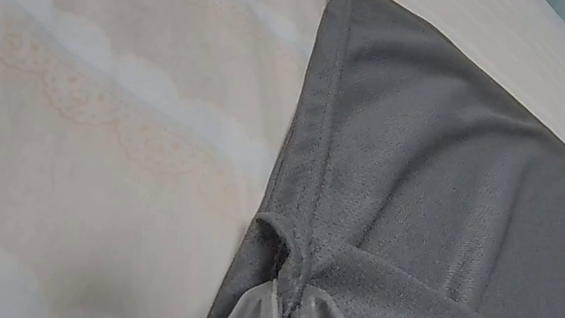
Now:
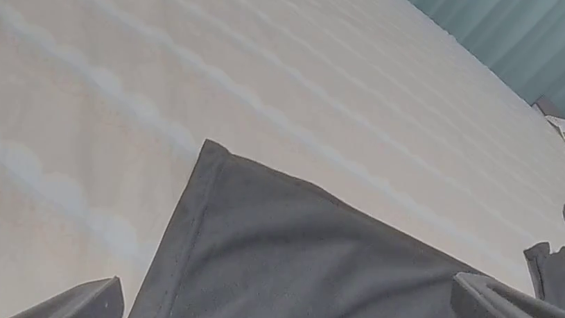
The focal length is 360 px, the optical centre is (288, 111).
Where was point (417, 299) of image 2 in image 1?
[518, 141]
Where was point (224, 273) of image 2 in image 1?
[375, 71]
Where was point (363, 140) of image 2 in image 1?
[453, 12]
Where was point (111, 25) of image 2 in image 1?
out of view
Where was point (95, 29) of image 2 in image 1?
out of view
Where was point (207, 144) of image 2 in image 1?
out of view
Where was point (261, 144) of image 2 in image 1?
out of view
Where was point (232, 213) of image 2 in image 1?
[371, 28]
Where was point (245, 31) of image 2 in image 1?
out of view
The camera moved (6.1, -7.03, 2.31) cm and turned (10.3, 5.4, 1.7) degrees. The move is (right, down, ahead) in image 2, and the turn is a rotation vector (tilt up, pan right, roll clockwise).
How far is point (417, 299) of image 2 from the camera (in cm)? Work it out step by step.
In image 1: (518, 141)
Lens distortion: too large to triangulate
Depth by eye ≈ 22.8 cm
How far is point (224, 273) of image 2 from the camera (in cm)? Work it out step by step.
In image 1: (375, 71)
Lens distortion: too large to triangulate
Depth by eye ≈ 17.3 cm
